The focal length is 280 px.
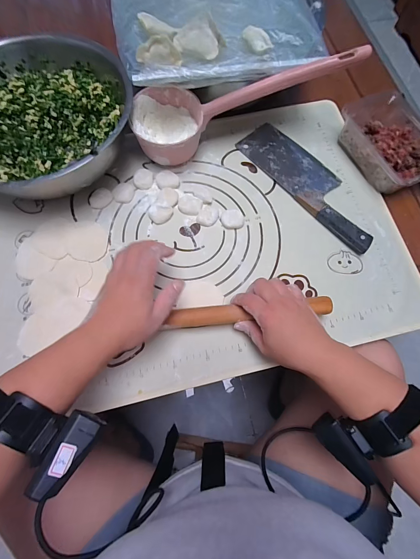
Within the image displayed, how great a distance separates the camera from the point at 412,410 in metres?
0.27

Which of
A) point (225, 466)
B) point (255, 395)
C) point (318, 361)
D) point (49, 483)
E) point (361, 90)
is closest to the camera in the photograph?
point (49, 483)

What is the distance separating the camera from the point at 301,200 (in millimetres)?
464

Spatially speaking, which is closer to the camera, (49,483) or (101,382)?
(49,483)

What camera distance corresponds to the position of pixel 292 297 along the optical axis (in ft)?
1.16

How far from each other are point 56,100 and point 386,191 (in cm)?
57.5

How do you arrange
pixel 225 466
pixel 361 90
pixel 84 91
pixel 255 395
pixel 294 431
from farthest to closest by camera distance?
pixel 255 395 → pixel 361 90 → pixel 84 91 → pixel 294 431 → pixel 225 466

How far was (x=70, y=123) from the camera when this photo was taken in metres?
0.48

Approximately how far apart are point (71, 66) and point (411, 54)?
5.686 ft

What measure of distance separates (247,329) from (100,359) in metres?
0.19

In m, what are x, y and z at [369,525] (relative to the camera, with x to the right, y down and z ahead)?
(0.215, 0.334, 0.374)

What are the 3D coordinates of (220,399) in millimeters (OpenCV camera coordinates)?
(33, 367, 844)

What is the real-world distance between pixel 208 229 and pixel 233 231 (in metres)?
0.04

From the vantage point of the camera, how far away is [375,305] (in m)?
0.42

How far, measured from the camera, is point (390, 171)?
1.464ft

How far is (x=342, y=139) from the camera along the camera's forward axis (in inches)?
19.55

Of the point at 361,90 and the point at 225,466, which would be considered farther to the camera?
the point at 361,90

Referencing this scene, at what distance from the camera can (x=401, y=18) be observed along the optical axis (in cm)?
142.6

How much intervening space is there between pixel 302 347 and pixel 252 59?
40.5cm

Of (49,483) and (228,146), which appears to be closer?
(49,483)

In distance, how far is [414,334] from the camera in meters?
0.93

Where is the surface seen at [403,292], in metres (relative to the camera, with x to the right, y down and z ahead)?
(0.301, 0.020, 0.430)

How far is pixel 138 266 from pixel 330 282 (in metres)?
0.29
